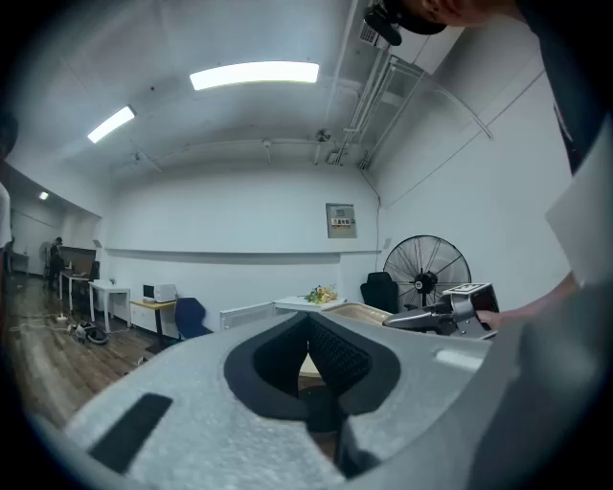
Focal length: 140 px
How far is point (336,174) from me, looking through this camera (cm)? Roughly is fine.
231

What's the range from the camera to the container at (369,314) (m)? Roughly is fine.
0.26

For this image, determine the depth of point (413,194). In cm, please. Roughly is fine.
152

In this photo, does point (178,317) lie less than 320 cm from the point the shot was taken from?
yes

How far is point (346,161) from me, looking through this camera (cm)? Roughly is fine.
231

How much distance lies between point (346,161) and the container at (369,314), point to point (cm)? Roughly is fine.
267

